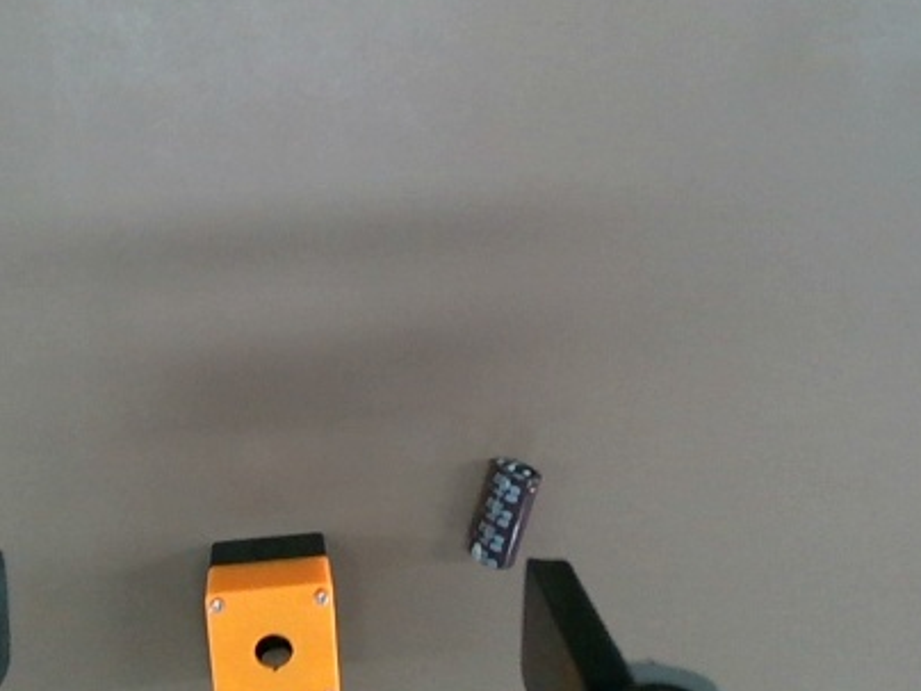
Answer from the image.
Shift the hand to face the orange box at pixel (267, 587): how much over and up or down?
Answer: Left by 2.2 centimeters, down by 16.3 centimeters.
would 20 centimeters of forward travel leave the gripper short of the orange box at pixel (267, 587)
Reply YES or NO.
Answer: YES.
